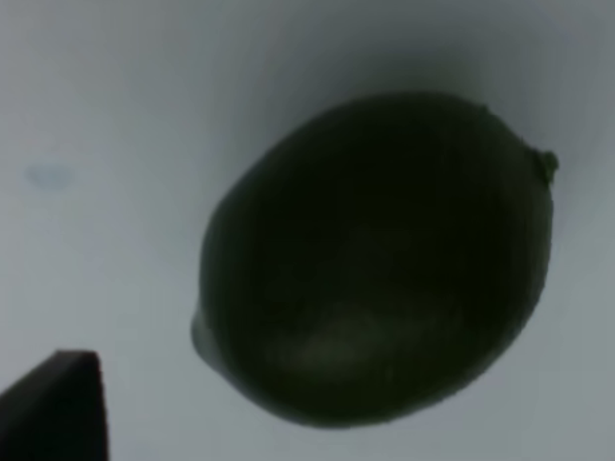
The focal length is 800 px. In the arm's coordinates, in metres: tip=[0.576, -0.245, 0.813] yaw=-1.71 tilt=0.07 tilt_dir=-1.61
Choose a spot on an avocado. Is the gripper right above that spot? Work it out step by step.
Avocado: at (376, 255)
Where the gripper would land: (365, 314)
Error right in the picture ≈ 0.003 m
Error up in the picture ≈ 0.008 m
Picture right, in the arm's axes = (cos(yaw), sin(yaw)) = (cos(-1.71), sin(-1.71)) = (-0.139, -0.990)
Picture up, in the arm's axes = (-sin(yaw), cos(yaw)) = (0.990, -0.139)
Move = error right × picture right + error up × picture up = 0.003 × (-0.139, -0.990) + 0.008 × (0.990, -0.139) = (0.008, -0.004) m
Goal = tip + move = (0.576, -0.245) + (0.008, -0.004) = (0.584, -0.249) m
Length of the move = √(0.008² + (-0.004)²) = 0.009 m
Lined up (within 0.02 m)? 0.009 < 0.02, so yes
